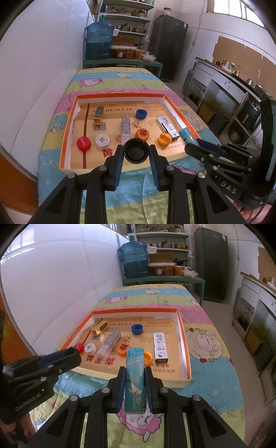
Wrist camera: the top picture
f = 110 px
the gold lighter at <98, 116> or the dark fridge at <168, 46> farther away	The dark fridge
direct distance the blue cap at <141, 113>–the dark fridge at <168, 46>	80 inches
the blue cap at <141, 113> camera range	11 inches
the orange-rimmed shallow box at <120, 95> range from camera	13 inches
